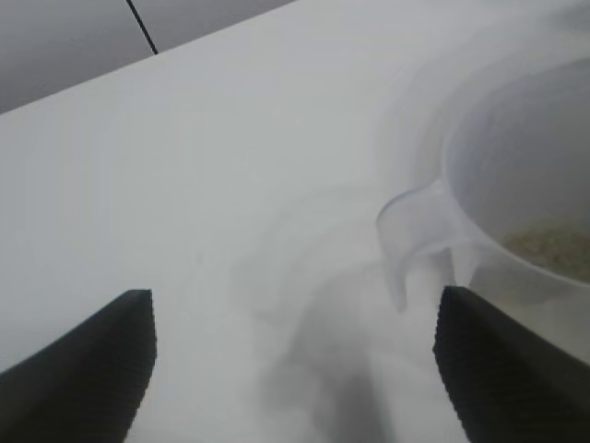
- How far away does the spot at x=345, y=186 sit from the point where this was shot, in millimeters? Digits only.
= 232
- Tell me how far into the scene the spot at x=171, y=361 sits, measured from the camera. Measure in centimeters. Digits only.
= 19.2
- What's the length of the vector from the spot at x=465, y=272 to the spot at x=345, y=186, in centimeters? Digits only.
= 7.2
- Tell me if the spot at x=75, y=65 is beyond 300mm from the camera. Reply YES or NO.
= YES
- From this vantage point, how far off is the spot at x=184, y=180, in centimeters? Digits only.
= 26.9
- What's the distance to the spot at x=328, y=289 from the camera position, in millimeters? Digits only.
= 195
